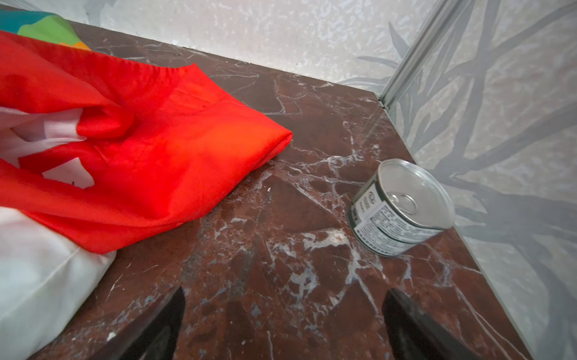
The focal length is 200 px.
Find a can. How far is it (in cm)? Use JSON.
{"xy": [401, 209], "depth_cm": 17.1}
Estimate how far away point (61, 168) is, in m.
0.172
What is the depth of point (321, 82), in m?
0.415
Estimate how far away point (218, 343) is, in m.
0.140
